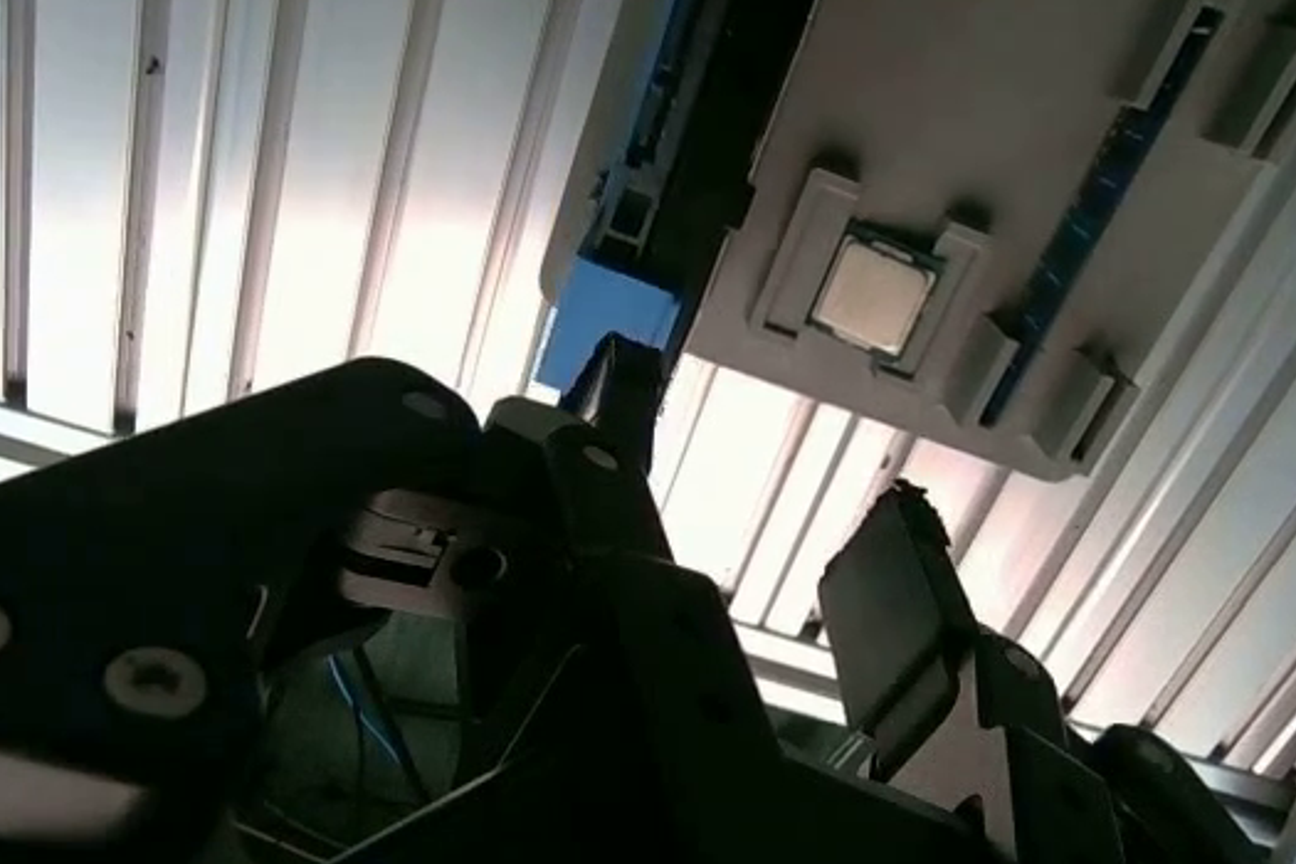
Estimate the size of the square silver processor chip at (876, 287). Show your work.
Real span ≈ 3.3 cm
Opposite edges: (853, 341), (893, 248)
Apparent span = √((893 − 853)² + (341 − 248)²) = 101 px
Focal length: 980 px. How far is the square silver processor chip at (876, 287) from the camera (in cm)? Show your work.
Depth = focal length × real span ÷ apparent span = 980 × 3.3 ÷ 101 = 32.0 cm
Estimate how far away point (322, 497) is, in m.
0.087
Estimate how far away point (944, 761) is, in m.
0.108
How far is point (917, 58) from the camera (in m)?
0.298
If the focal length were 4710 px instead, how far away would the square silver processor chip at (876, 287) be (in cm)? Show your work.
Depth = focal length × real span ÷ apparent span = 4710 × 3.3 ÷ 101 = 153.9 cm
